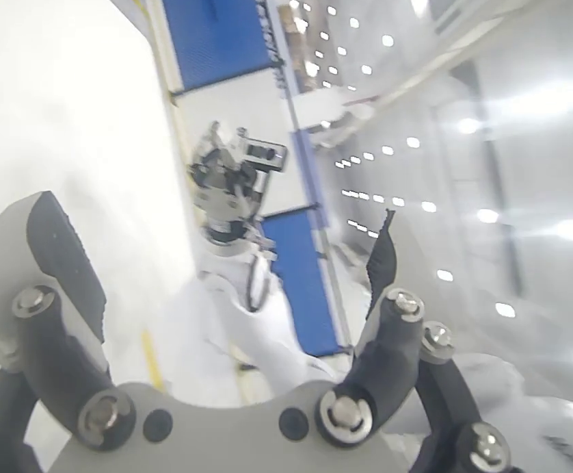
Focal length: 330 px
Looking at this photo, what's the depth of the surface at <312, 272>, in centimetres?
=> The camera is 336.5 centimetres from the surface at <312, 272>.
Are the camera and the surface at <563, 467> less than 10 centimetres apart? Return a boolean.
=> False
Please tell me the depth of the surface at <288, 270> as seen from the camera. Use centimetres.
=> Looks like 337.7 centimetres.
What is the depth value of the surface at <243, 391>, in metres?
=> Looks like 3.633 metres.
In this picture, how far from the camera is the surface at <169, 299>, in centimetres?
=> Approximately 63.6 centimetres.
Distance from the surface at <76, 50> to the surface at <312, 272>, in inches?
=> 120.9 inches
